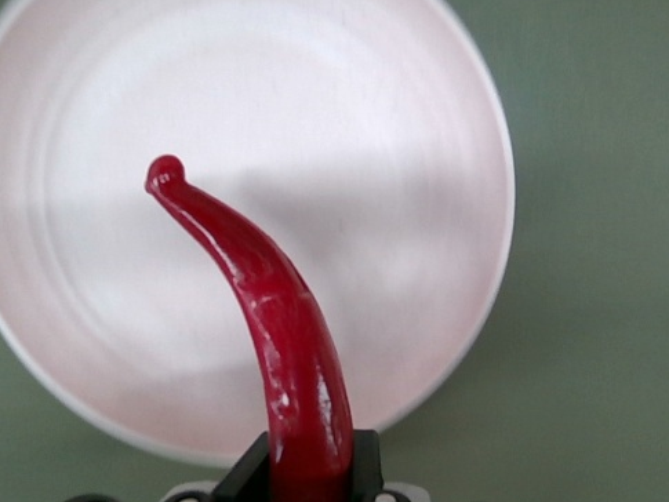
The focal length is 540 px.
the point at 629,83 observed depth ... 21 cm.
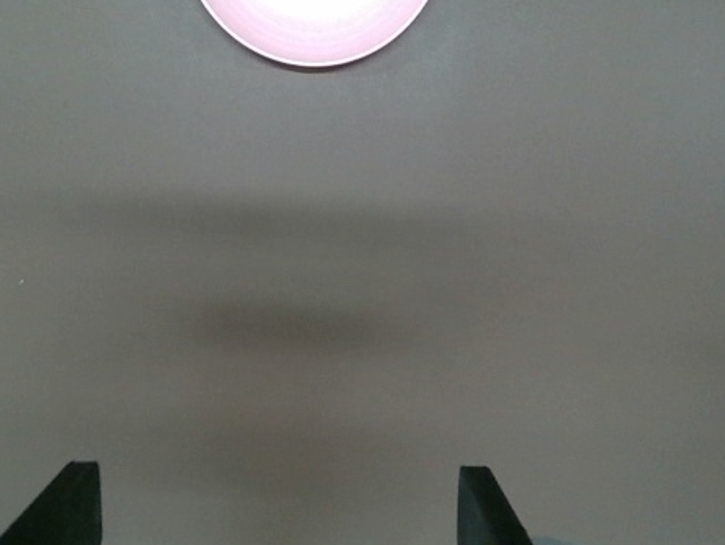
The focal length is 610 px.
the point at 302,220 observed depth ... 51 cm.
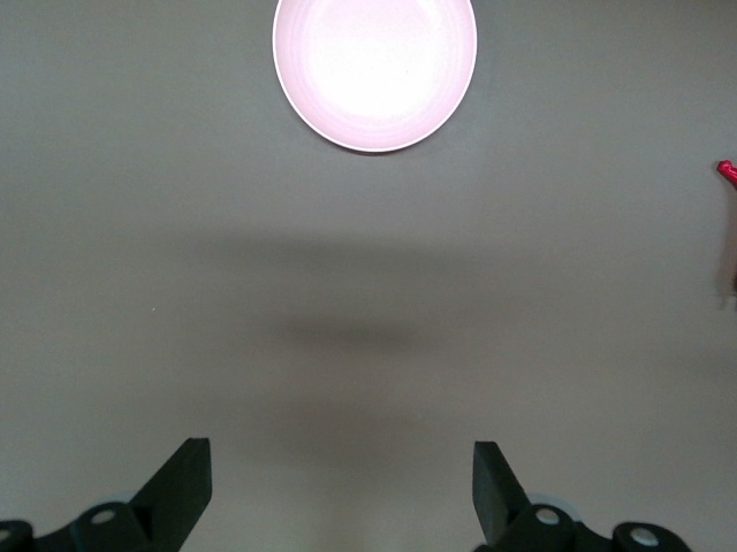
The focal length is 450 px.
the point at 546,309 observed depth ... 52 cm.
